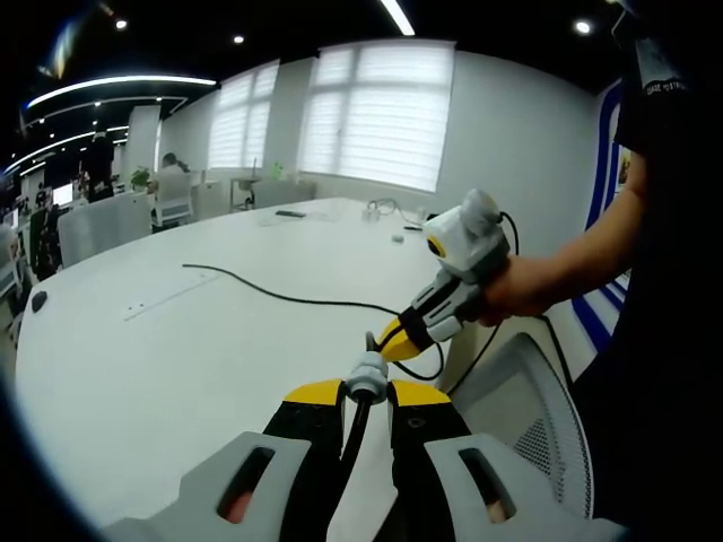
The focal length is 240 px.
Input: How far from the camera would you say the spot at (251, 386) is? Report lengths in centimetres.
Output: About 29.1 cm.
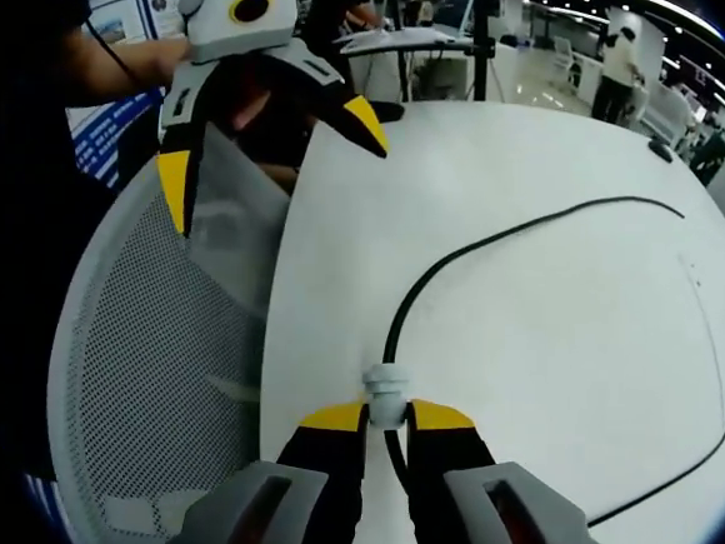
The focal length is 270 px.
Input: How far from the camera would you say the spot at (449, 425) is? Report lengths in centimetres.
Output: About 7.9 cm.
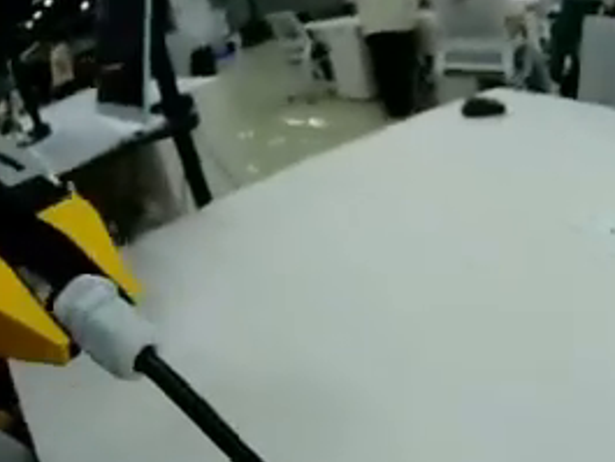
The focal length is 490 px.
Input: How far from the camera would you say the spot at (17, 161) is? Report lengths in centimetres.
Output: About 17.4 cm.
